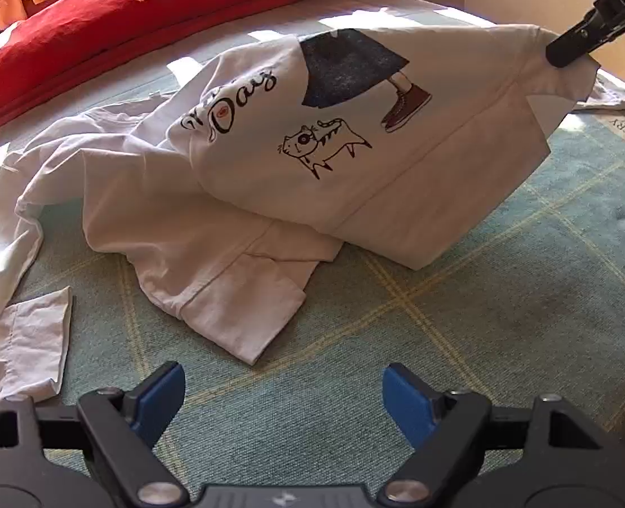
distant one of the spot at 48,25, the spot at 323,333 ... spot at 48,25
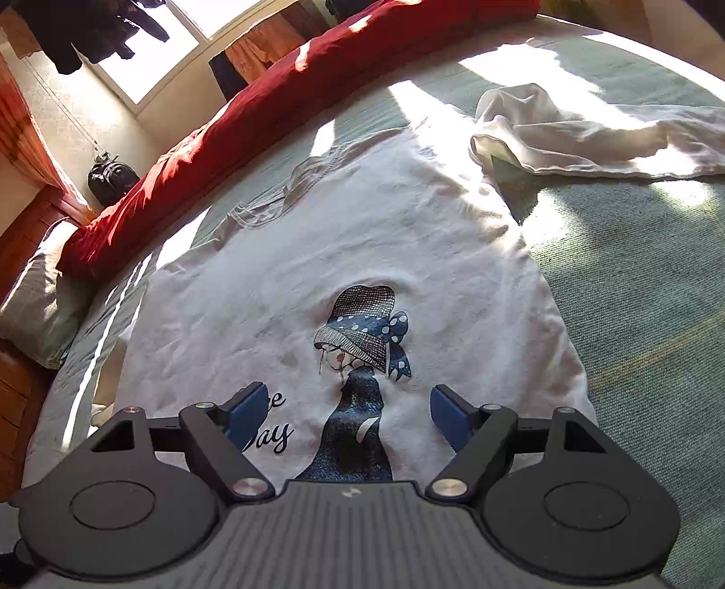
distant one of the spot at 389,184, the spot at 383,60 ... spot at 383,60
